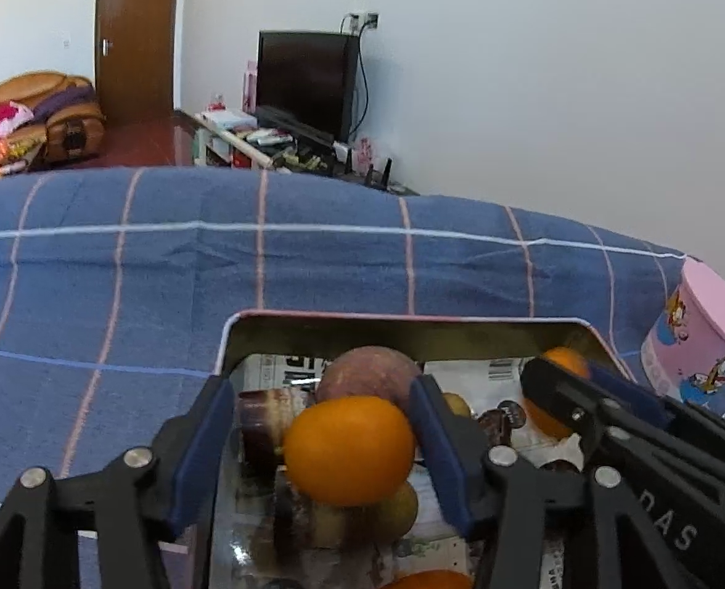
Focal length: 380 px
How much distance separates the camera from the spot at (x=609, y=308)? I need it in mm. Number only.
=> 260
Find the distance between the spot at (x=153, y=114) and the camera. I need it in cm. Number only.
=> 326.0
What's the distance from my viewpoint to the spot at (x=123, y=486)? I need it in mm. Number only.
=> 58
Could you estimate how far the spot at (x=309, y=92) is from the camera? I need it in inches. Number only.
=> 56.5
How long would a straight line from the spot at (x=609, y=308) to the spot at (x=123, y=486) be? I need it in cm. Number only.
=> 32.2
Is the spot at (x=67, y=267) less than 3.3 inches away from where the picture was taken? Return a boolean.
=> false
